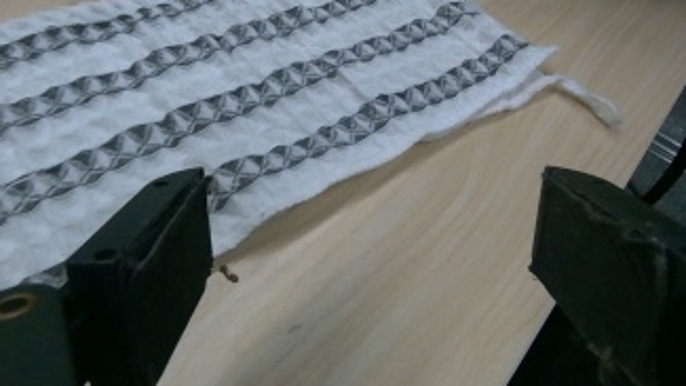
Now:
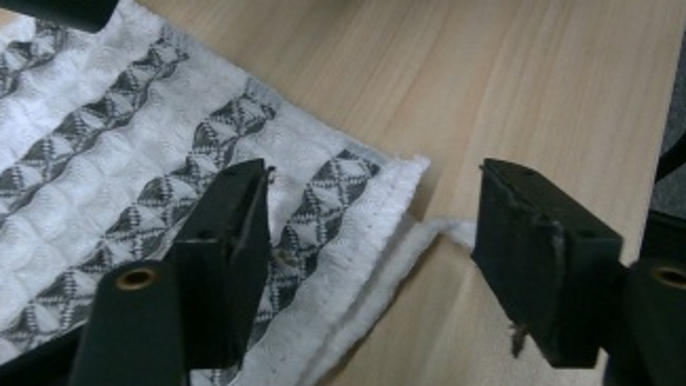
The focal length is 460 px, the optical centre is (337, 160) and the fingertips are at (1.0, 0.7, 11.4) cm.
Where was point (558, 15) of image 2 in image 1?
[631, 27]
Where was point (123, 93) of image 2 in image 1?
out of view
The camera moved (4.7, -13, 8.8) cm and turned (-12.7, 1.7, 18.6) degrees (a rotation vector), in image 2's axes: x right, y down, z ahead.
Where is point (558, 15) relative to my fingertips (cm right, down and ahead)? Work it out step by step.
Same point in image 1: (631, 27)
Lens distortion: small
Without the rotation = (631, 27) rotated by (12.7, -1.7, -18.6) degrees = (565, -186)
Shift in y = -186 − 15 = -201 px
Pixels from centre = -186 − 160 = -346 px
Depth = (focal length × move down − pixels from centre × move ahead) / shift = (460 × (-13) − (-346) × 8.8) / (-201) = (-5980 − (-3044.8)) / (-201) = -2935.2 / (-201) = 14.6 cm
Right of the camera = (x − centre x) × depth / focal length = (558 − 337) × 14.6 / 460 = 7.0 cm
Down from the camera = (y − centre y) × depth / focal length = (15 − 160) × 14.6 / 460 = -4.6 cm
Offset = (right, down, depth) − fingertips = (7.0, -4.6, 14.6) − (1.0, 0.7, 11.4) = (6.0, -5.3, 3.2) cm
Between the fingers? no
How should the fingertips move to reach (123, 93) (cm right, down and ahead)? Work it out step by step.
Same point in image 1: out of view, so can't triangulate
Depth by eye ≈ 12.9 cm
Right of the camera = (x − centre x) × depth / focal length = (123 − 337) × 12.9 / 460 = -6.0 cm
Down from the camera = (y − centre y) × depth / focal length = (93 − 160) × 12.9 / 460 = -1.9 cm
Offset = (right, down, depth) − fingertips = (-6.0, -1.9, 12.9) − (1.0, 0.7, 11.4) = (-7.0, -2.6, 1.5) cm
Between the fingers? no
